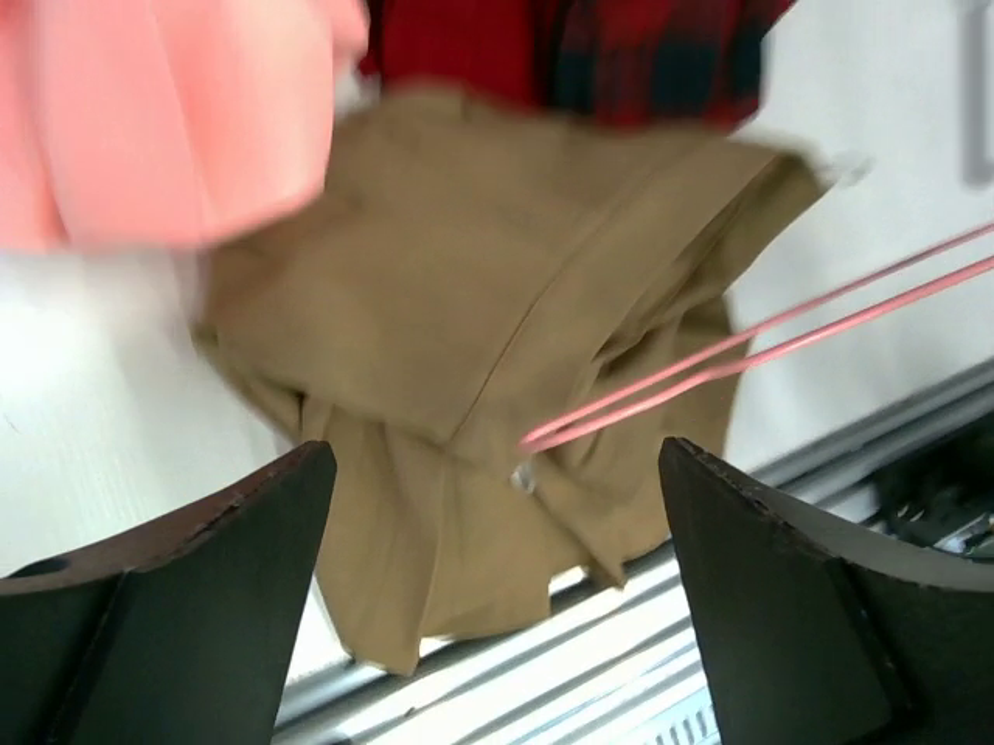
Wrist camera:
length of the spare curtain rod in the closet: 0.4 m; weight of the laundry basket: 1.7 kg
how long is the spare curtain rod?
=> the spare curtain rod is 0.4 m long.
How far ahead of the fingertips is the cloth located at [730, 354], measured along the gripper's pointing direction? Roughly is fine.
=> About 193 millimeters along the axis.
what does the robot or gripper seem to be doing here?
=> it looks like it's handling clothes or fabric, with the open jaws reaching toward a crumpled brown piece.
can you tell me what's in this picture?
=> a crumpled brown piece of fabric lies on a white surface between two dark gripper jaws, with red and dark plaid fabric above it, something pink at the upper left and a thin pink loop coming in from the right.
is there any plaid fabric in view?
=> yes, there's a piece of plaid fabric at the top of the photo.
